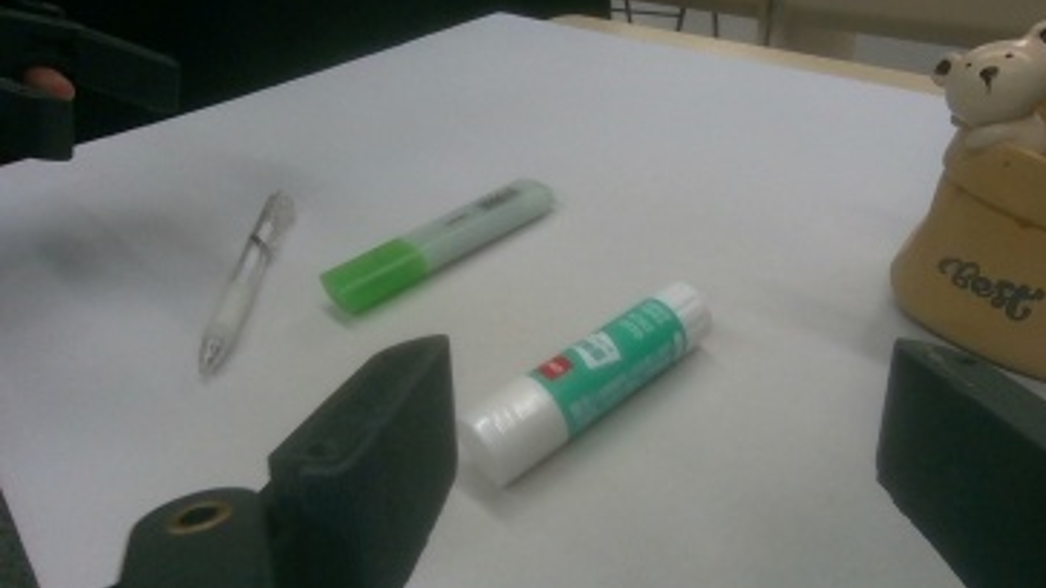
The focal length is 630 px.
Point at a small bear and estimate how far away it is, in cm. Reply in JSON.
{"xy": [995, 79], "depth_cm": 18.3}
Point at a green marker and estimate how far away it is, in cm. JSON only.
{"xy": [401, 263], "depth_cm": 27.8}
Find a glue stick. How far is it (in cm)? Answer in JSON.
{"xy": [531, 416], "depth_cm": 19.1}
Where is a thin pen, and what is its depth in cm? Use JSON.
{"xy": [278, 214], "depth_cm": 33.3}
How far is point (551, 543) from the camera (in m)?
0.183
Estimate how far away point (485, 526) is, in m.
0.189
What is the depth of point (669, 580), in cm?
17.2
